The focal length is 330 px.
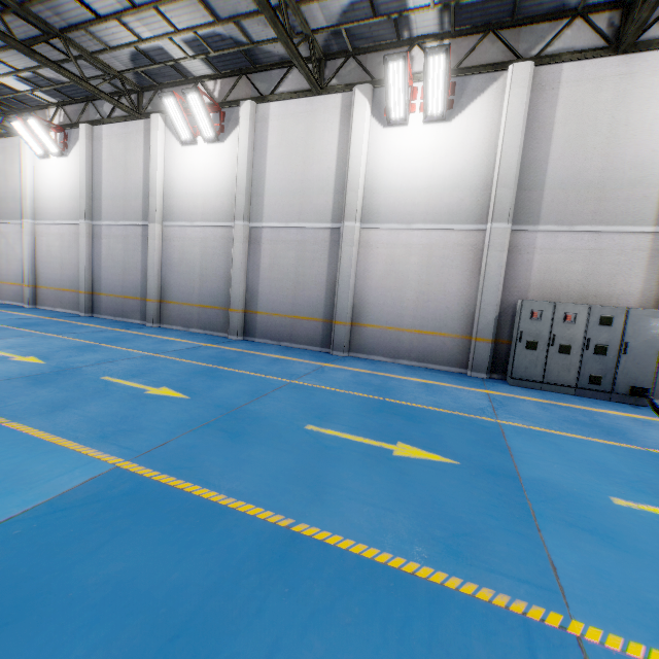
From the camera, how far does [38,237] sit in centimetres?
1555

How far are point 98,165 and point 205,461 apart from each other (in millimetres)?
15590

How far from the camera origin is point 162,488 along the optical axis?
122 inches

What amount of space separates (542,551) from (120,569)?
321 centimetres

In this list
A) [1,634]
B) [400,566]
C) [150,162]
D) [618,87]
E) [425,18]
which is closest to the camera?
[1,634]

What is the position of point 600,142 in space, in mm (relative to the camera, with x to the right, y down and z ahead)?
(6514, -4487, 7910)

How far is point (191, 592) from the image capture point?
2.10 meters

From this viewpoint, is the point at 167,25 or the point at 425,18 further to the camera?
the point at 167,25

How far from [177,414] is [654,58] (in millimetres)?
12381

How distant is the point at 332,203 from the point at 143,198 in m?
8.04

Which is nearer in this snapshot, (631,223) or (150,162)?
(631,223)

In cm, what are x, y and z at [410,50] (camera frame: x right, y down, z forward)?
(227, -783, 926)

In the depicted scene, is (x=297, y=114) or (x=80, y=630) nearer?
(x=80, y=630)

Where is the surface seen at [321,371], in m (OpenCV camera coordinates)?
(-0.19, 1.04, 8.22)

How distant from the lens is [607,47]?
304 inches

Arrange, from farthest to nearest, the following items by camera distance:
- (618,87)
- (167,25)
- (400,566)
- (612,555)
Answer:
(167,25) > (618,87) > (612,555) > (400,566)

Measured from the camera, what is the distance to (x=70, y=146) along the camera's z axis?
47.0 feet

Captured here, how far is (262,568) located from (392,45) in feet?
40.2

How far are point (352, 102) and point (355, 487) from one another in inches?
413

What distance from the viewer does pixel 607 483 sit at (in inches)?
154

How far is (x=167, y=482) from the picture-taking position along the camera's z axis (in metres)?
3.21

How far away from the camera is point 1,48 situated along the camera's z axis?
11070 mm

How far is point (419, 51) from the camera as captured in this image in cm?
920
